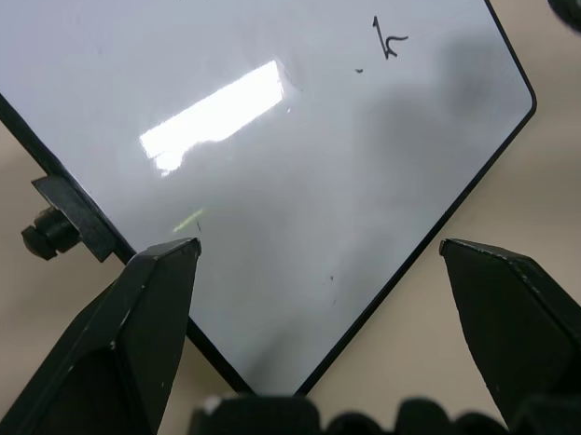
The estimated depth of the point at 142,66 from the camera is 4.8 inches.
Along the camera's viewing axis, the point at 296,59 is 6.0 inches out.
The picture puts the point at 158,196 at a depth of 4.8 inches.
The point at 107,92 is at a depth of 4.6 inches.
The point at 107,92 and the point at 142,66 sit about 0.6 inches from each other.
